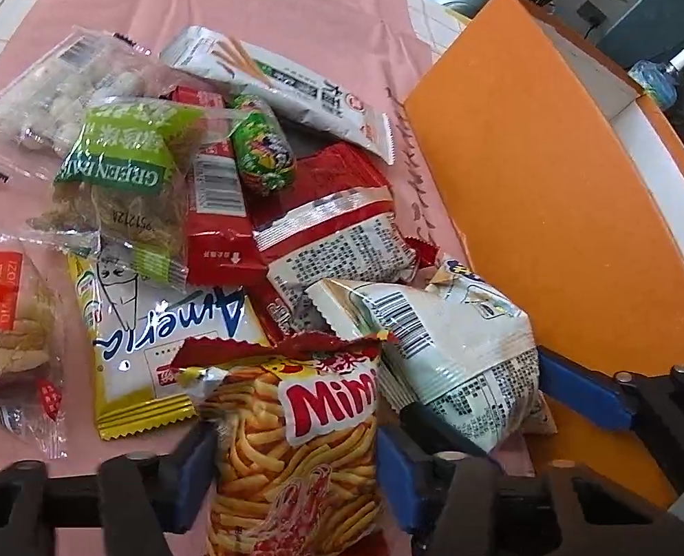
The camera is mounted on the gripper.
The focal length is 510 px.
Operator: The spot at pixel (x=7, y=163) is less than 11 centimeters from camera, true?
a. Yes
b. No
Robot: b.
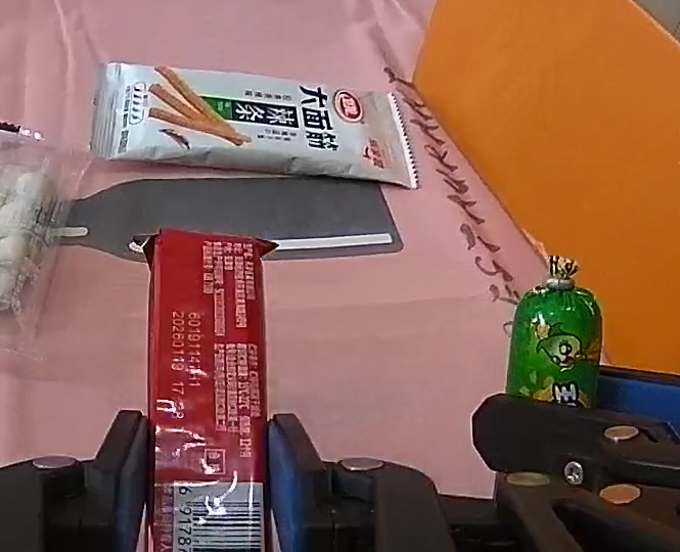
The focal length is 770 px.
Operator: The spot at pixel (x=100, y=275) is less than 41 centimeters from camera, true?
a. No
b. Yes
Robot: b.
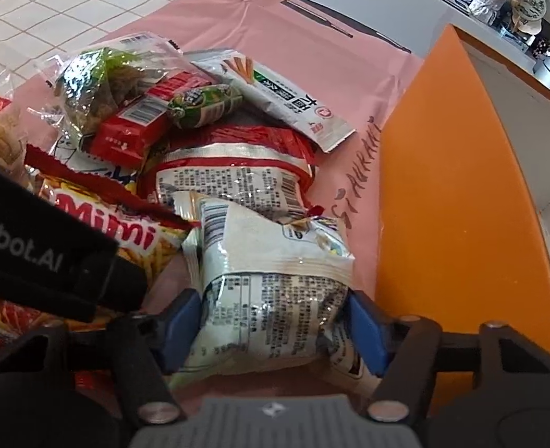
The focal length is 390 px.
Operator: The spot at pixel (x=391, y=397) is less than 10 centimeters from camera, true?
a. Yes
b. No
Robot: a.
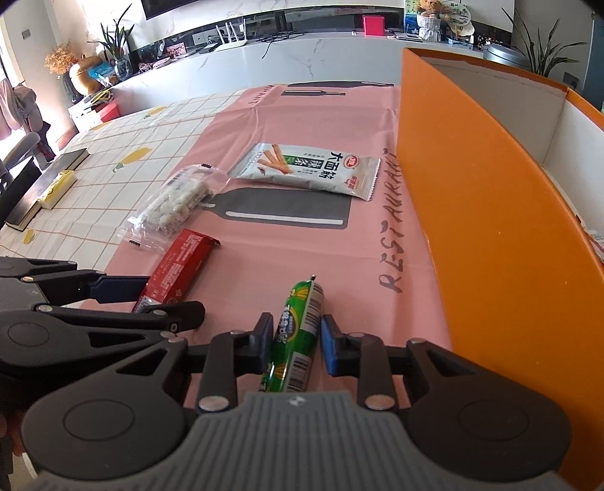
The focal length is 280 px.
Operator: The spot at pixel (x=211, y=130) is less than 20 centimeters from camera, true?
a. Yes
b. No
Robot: b.
